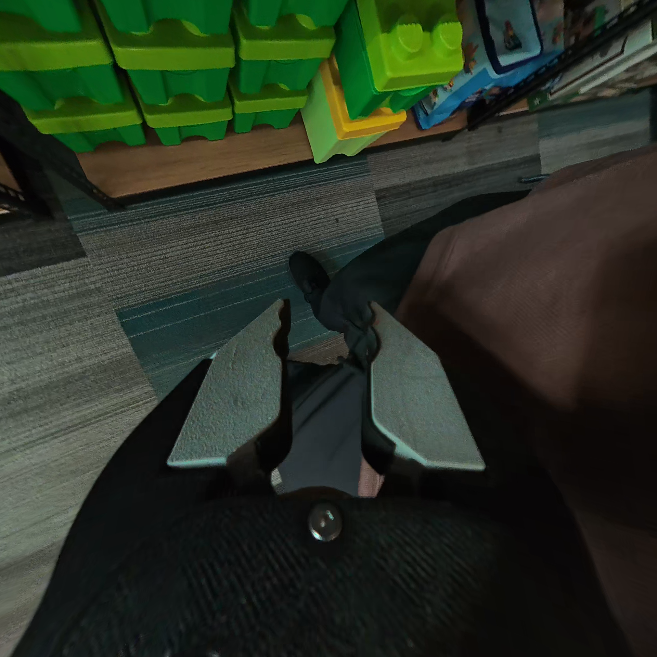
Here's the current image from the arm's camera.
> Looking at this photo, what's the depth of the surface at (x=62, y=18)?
Approximately 34.4 centimetres.
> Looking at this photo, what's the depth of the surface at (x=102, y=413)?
Approximately 80.4 centimetres.
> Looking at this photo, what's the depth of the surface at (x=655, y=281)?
Approximately 8.4 centimetres.
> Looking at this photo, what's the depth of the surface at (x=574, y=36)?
Approximately 90.9 centimetres.
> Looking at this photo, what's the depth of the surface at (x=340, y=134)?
Approximately 63.6 centimetres.
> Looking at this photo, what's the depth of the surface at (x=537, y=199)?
Approximately 13.7 centimetres.
